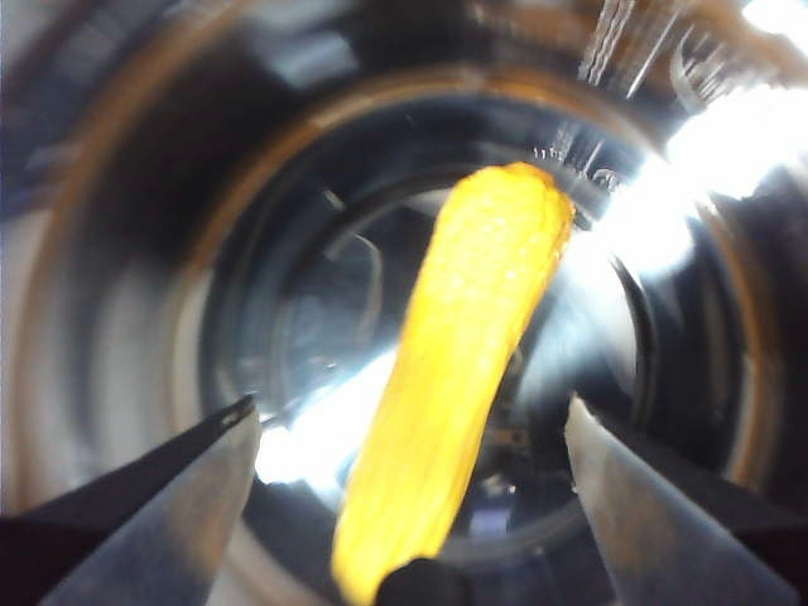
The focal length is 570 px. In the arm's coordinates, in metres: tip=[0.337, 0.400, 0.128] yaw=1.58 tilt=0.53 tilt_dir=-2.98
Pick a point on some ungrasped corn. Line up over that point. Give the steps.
Ungrasped corn: pixel (460, 366)
Spot straight below the gripper: (418, 408)
Gap right in the image ≈ 0.011 m
Gap up in the image ≈ 0.012 m
Image right, in the arm's axes = (cos(yaw), sin(yaw)) = (cos(1.58), sin(1.58)) = (-0.009, 1.000)
Image up, in the arm's axes = (-sin(yaw), cos(yaw)) = (-1.000, -0.009)
Move = gap right × image right + gap up × image up = 0.011 × (-0.009, 1.000) + 0.012 × (-1.000, -0.009) = (-0.012, 0.011) m
Goal = tip + move = (0.337, 0.400) + (-0.012, 0.011) = (0.325, 0.411) m
Length of the move = √((-0.012)² + 0.011²) = 0.016 m
Lined up before the move (within 0.02 m)? 0.016 < 0.02, so yes
